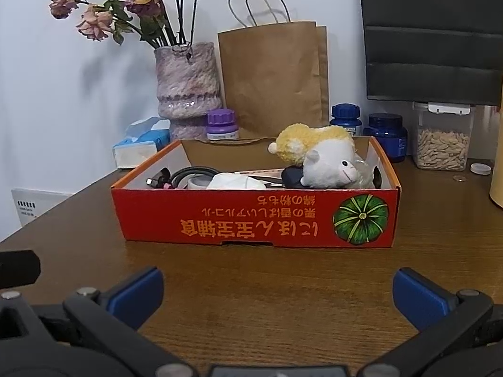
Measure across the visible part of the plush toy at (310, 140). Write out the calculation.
Actual size ≈ 10.0 cm
Opposite edges: (272, 153), (344, 129)
Size in the image = √((344 - 272)² + (153 - 129)²) = 76 px
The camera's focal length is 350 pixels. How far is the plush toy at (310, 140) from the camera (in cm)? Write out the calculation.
Distance = focal length × actual size / size in the image = 350 × 10.0 / 76 = 46.1 cm
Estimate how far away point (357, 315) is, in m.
0.279
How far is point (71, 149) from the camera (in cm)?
93.2
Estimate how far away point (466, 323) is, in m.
0.070
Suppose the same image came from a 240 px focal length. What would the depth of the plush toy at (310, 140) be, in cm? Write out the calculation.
Distance = focal length × actual size / size in the image = 240 × 10.0 / 76 = 31.6 cm
